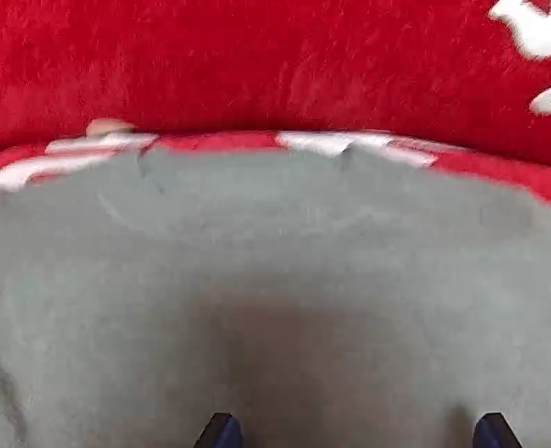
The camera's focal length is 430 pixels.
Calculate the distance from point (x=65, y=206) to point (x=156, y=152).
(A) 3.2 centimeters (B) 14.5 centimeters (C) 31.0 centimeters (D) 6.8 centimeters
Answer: (D)
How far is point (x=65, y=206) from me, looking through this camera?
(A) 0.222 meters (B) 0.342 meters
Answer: (A)
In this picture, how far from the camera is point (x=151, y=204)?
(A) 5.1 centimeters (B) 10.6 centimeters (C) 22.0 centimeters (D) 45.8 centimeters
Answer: (C)
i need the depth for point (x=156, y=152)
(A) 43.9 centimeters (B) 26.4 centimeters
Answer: (B)
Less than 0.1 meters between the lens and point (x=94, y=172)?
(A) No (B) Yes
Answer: (A)
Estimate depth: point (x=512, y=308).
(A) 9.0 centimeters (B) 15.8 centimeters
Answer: (B)
